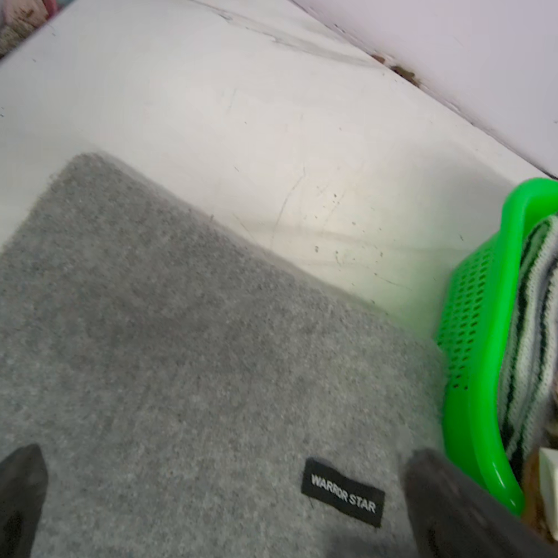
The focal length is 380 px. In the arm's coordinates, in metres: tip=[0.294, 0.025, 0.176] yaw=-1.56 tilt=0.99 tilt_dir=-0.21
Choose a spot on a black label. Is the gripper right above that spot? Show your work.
Black label: pixel (352, 497)
Spot straight below the gripper: (159, 467)
Offset right in the picture ≈ 0.114 m
Offset up in the picture ≈ -0.015 m
Picture right, in the arm's axes = (cos(yaw), sin(yaw)) = (cos(-1.56), sin(-1.56)) = (0.011, -1.000)
Picture up, in the arm's axes = (-sin(yaw), cos(yaw)) = (1.000, 0.011)
Move = offset right * picture right + offset up * picture up = 0.114 * (0.011, -1.000) + (-0.015) * (1.000, 0.011) = (-0.014, -0.114) m
Goal = tip + move = (0.294, 0.025) + (-0.014, -0.114) = (0.280, -0.089) m
Distance to move = sqrt((-0.014)^2 + (-0.114)^2) = 0.115 m
Lined up (within 0.02 m)? 0.115 >= 0.02, so no
